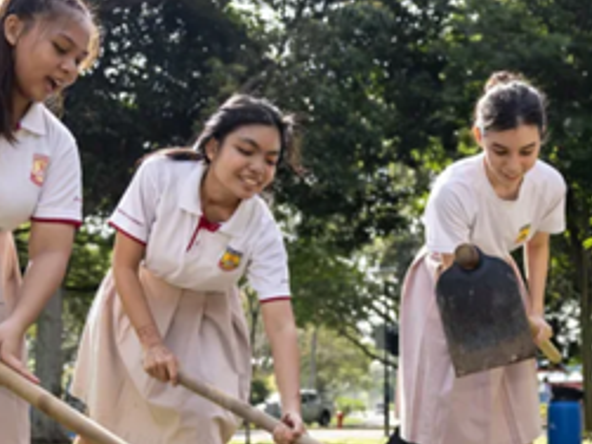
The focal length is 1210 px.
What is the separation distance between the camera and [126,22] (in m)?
18.7

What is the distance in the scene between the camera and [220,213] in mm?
4415

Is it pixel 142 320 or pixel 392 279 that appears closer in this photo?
pixel 142 320

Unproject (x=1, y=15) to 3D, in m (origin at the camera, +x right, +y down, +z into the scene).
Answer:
(-0.83, -0.59, 3.56)

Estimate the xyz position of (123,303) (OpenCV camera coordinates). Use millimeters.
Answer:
(-604, 288, 4349)

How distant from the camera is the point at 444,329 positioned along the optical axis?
15.1ft

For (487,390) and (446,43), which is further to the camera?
(446,43)

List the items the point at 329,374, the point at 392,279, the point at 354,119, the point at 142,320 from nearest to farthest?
the point at 142,320 → the point at 354,119 → the point at 392,279 → the point at 329,374

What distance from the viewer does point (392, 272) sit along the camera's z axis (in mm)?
24372

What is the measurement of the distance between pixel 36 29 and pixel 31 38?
1.2 inches

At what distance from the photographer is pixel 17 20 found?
3527 mm

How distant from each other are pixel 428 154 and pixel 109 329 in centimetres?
1590

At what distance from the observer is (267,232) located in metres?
4.50

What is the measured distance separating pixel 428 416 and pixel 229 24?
14.6m

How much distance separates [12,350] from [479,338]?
1854 millimetres

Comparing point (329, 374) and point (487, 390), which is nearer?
point (487, 390)

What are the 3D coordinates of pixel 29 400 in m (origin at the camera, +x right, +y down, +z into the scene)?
(-0.71, 0.48, 3.34)

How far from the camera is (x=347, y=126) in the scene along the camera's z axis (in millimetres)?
17753

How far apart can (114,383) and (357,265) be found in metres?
25.7

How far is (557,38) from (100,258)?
10.3m

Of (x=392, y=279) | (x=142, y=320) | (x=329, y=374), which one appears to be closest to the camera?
(x=142, y=320)

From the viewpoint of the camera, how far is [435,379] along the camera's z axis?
4.67 meters

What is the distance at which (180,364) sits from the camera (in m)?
4.29
